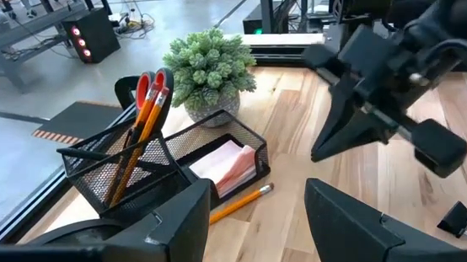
Which way, left or right, would the yellow-orange pencil seen at (233, 206) travel in the picture if someone kicked it straight at the black binder clip seen at (458, 218)?
right
Which sideways nudge to the yellow-orange pencil seen at (233, 206) is the risky one with the black binder clip seen at (458, 218) nearby, right or left from the camera's view?
right
